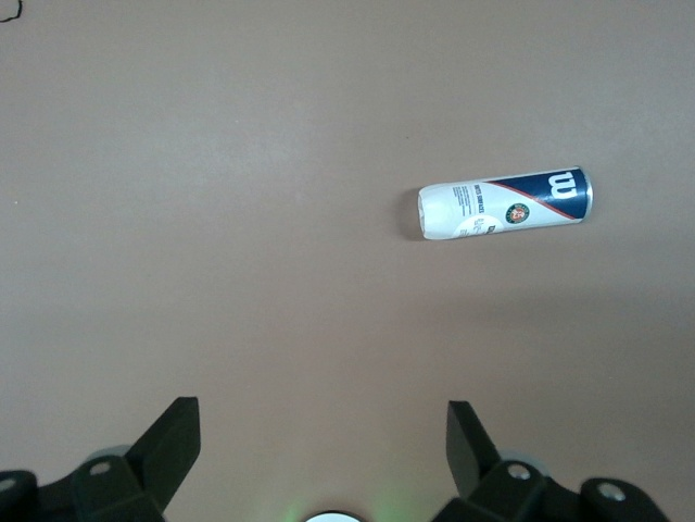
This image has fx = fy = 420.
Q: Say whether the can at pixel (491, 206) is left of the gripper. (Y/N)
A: N
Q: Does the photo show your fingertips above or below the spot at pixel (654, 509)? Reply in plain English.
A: The fingertips appear above the spot at pixel (654, 509) in the photo.
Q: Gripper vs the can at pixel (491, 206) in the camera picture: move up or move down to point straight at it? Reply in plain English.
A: In the wrist camera image, pointing straight at the can at pixel (491, 206) requires the gripper to move up.
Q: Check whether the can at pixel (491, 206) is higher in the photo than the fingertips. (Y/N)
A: Y.
